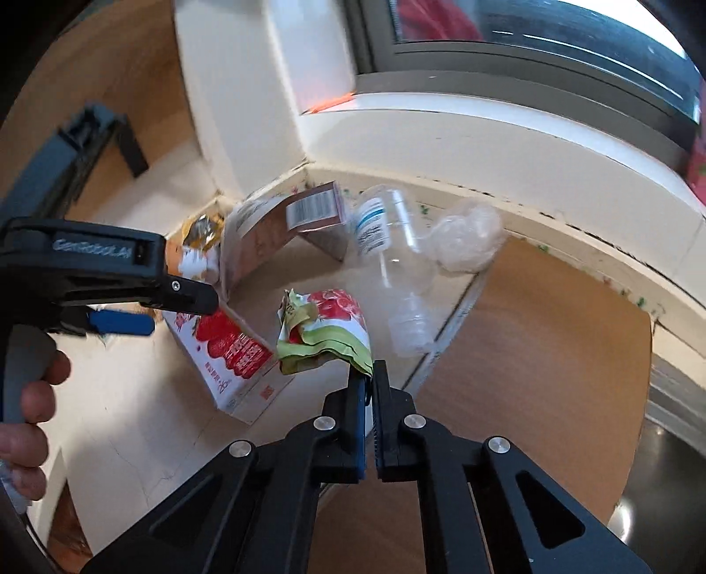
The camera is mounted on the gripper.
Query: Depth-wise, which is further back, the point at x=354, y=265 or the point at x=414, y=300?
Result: The point at x=354, y=265, I'd say.
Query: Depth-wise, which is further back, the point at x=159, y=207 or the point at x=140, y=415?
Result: The point at x=159, y=207, I'd say.
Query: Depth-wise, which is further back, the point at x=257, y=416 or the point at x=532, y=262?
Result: The point at x=532, y=262, I'd say.
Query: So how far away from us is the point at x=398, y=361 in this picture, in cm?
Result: 15.5 cm.
